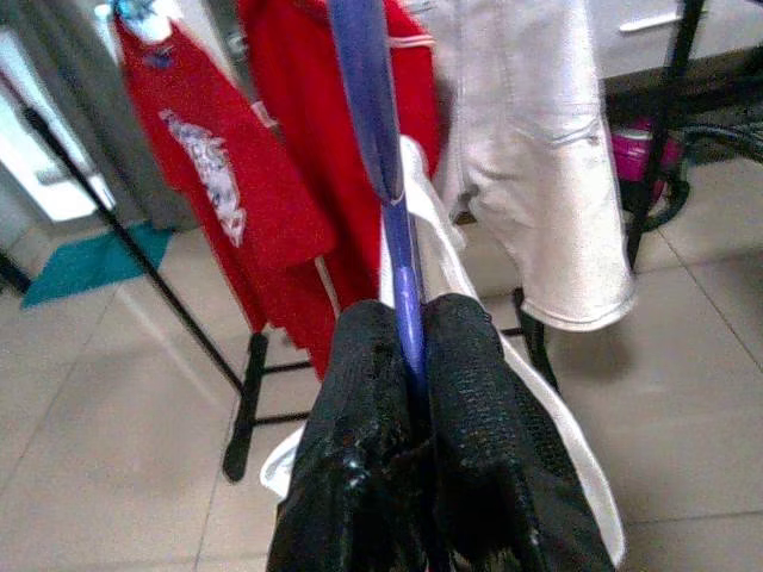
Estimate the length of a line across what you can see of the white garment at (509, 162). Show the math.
Actual size ≈ 21.1 cm
Opposite edges: (437, 175), (608, 145)
Size in pixels = √((608 − 437)² + (175 − 145)²) = 174 px
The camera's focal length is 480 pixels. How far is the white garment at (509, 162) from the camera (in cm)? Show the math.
Depth = focal length × actual size / size in pixels = 480 × 21.1 / 174 = 58.2 cm
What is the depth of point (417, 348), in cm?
7.8
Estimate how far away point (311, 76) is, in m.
0.584
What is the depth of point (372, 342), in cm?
7.7
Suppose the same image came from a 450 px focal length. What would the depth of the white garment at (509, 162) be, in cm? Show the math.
Depth = focal length × actual size / size in pixels = 450 × 21.1 / 174 = 54.6 cm
